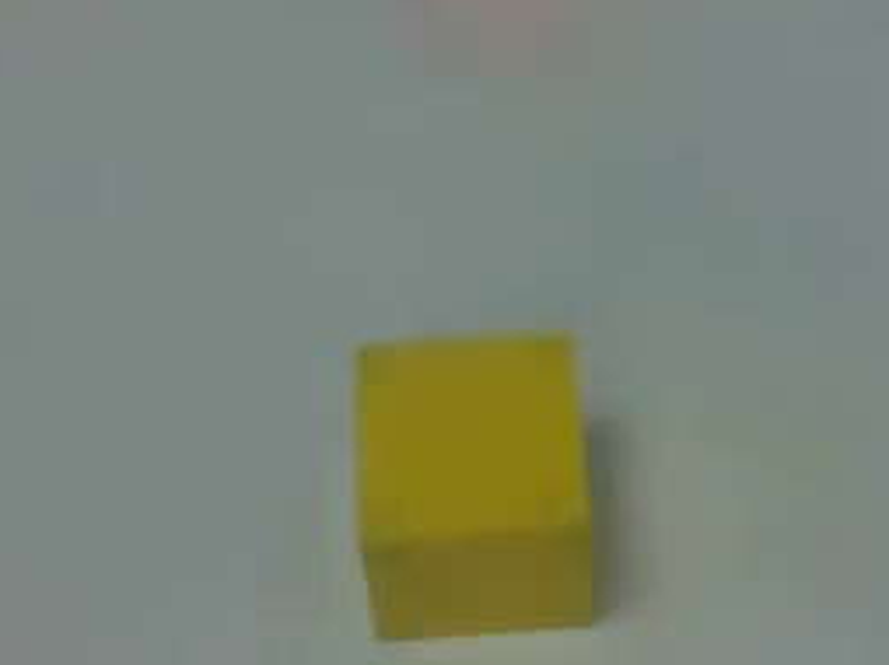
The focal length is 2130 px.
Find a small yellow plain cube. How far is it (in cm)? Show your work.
Location: (477, 488)
Edges: (464, 337), (482, 633)
Apparent size = sqrt((482 - 464)**2 + (633 - 337)**2) = 297 px
Physical size ~ 5.5 cm
Distance from the camera = focal length * physical size / apparent size = 2130 * 5.5 / 297 = 39.4 cm
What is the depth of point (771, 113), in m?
0.471
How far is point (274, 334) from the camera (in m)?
0.441
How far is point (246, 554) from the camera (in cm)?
40.8
